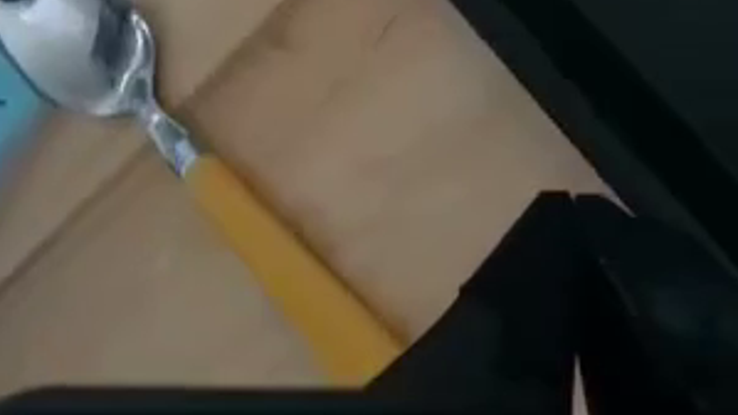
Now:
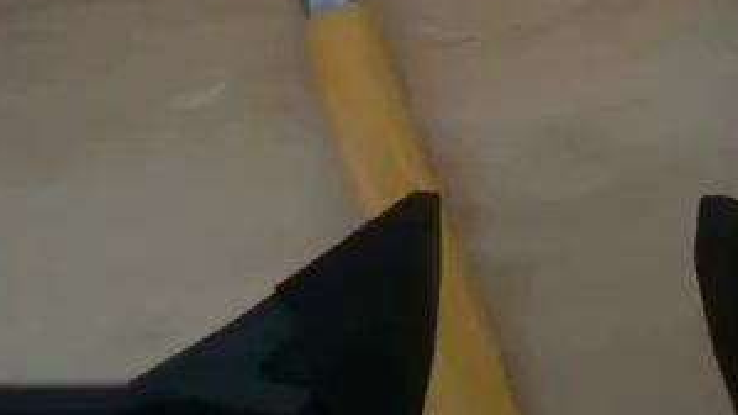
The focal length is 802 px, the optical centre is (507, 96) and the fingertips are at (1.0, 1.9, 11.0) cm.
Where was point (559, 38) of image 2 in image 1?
[329, 112]
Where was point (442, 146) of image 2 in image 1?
[296, 214]
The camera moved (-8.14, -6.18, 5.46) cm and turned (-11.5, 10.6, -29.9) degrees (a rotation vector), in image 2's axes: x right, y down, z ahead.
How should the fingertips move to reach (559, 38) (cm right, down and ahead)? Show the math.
In image 1: (329, 112)
Lens distortion: small
Corrected for the turn = (329, 112) rotated by (11.5, -10.6, 29.9) degrees = (225, -188)
Disparity in x = 225 - 559 = -334 px
Pixels from centre = 225 - 507 = -282 px
Depth = (focal length · move right - pixels from centre · move ahead) / disparity = (802 · (-8.14) - (-282) · 5.46) / (-334) = (-6528.28 - (-1539.72)) / (-334) = -4988.56 / (-334) = 14.9 cm
Right of the camera = (x - centre x) · depth / focal length = (559 - 507) · 14.9 / 802 = 1.0 cm
Down from the camera = (y - centre y) · depth / focal length = (38 - 96) · 14.9 / 802 = -1.1 cm
From the fingertips = (right, down, depth) - fingertips = (1.0, -1.1, 14.9) - (1.0, 1.9, 11.0) = (0.0, -3.0, 3.9) cm
Is that point where the fingertips would close? no
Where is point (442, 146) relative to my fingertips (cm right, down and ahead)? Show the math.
In image 1: (296, 214)
Lens distortion: small
Corrected for the turn = (296, 214) rotated by (11.5, -10.6, 29.9) degrees = (141, -109)
Disparity in x = 141 - 442 = -301 px
Pixels from centre = 141 - 507 = -366 px
Depth = (focal length · move right - pixels from centre · move ahead) / disparity = (802 · (-8.14) - (-366) · 5.46) / (-301) = (-6528.28 - (-1998.36)) / (-301) = -4529.92 / (-301) = 15.0 cm
Right of the camera = (x - centre x) · depth / focal length = (442 - 507) · 15.0 / 802 = -1.2 cm
Down from the camera = (y - centre y) · depth / focal length = (146 - 96) · 15.0 / 802 = 0.9 cm
From the fingertips = (right, down, depth) - fingertips = (-1.2, 0.9, 15.0) - (1.0, 1.9, 11.0) = (-2.2, -1.0, 4.0) cm
Is that point where the fingertips would close? no
